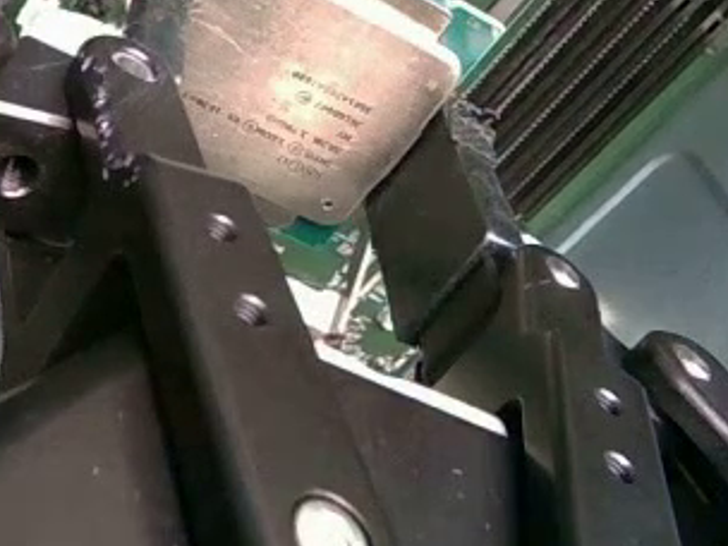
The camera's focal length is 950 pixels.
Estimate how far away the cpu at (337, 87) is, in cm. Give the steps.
Real span: about 4.0 cm
Edges: (191, 3), (417, 133)
Apparent span = sqrt((417 - 191)^2 + (133 - 3)^2) = 261 px
Depth = focal length * real span / apparent span = 950 * 4.0 / 261 = 14.6 cm
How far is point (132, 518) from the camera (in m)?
0.066
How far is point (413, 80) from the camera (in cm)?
14.1
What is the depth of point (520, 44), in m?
0.229
